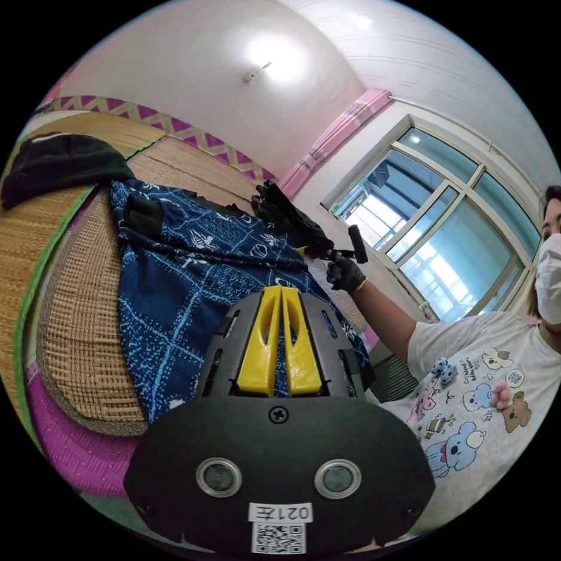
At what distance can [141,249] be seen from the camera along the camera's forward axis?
7.99 inches

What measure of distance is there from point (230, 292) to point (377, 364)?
1.407 meters

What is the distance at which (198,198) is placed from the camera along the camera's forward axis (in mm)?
453

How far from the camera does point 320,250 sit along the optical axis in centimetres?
76.1

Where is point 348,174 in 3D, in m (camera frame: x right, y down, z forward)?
(0.741, -1.173, 1.557)

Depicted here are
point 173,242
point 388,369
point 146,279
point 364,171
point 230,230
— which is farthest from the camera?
point 364,171

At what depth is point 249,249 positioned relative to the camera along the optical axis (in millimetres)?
425

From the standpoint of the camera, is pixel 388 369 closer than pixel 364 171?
Yes

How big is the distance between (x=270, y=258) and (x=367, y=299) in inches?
11.42

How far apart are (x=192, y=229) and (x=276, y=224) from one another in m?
0.408

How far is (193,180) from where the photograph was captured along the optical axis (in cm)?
56.0

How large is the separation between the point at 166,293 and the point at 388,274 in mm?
1544

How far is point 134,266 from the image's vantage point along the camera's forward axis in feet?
0.591

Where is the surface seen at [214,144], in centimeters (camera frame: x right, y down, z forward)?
(-70.6, -143.8, 135.8)

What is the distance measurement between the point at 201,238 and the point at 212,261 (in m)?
0.063

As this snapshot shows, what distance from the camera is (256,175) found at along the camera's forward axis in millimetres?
1874

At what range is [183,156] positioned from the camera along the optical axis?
28.49 inches

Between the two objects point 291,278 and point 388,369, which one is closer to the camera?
point 291,278

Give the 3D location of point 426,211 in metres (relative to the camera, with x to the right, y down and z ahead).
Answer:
(1.375, -0.671, 1.141)

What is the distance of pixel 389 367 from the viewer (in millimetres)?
1050

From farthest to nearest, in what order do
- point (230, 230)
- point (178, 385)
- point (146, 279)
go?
point (230, 230) → point (146, 279) → point (178, 385)

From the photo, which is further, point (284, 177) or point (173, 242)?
point (284, 177)

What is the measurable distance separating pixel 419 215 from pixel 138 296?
1.891 metres
